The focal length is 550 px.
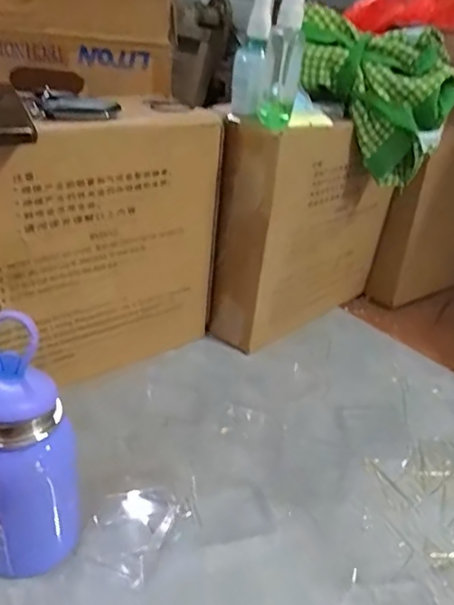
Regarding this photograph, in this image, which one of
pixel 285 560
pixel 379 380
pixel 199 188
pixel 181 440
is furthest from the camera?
pixel 379 380

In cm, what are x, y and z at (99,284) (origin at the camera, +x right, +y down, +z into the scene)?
(-13.4, -1.9, 58.0)

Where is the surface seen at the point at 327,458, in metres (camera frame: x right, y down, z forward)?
(0.101, 0.157, 0.549)

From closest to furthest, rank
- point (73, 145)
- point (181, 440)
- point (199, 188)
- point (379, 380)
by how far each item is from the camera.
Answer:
point (73, 145) < point (181, 440) < point (199, 188) < point (379, 380)

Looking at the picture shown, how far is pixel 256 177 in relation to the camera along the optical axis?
0.595 metres

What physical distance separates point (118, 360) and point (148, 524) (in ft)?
0.751

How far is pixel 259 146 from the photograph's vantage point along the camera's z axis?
1.905 feet

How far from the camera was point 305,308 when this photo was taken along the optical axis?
0.754 m

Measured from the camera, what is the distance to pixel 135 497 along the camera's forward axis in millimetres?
478

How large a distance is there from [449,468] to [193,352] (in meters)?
0.317

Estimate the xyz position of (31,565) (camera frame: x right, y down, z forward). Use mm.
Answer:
(-143, 192, 401)

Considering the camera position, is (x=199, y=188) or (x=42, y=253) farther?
(x=199, y=188)

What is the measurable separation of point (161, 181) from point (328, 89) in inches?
9.57

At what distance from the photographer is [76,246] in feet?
1.798

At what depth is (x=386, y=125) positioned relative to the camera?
631mm

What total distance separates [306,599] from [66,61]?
26.28 inches

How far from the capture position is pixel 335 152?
64.3 cm

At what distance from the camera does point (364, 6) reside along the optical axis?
74.5cm

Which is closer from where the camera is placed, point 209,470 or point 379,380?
point 209,470

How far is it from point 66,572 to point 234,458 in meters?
0.186

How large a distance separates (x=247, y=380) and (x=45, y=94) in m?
0.367

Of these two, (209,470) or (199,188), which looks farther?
(199,188)

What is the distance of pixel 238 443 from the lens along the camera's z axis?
0.559 meters
